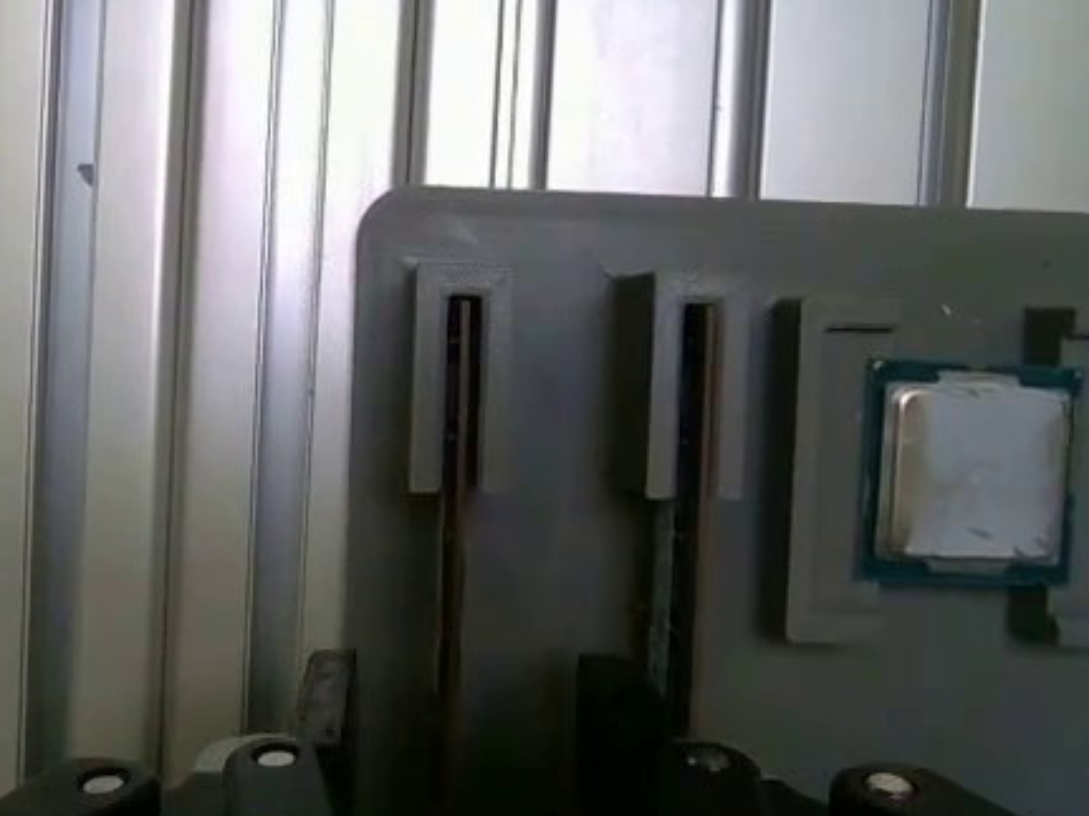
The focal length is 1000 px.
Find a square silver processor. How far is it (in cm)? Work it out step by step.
Pixel: (979, 445)
Endpoints: (969, 561), (980, 372)
Size in pixels = √((980 − 969)² + (561 − 372)²) = 189 px
Physical size ≈ 3.2 cm
Distance = focal length × physical size ÷ size in pixels = 1000 × 3.2 ÷ 189 = 16.9 cm
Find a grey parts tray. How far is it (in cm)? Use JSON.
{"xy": [675, 352], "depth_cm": 15.5}
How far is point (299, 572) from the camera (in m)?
0.180
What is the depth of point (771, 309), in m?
0.173
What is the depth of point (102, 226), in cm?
17.7
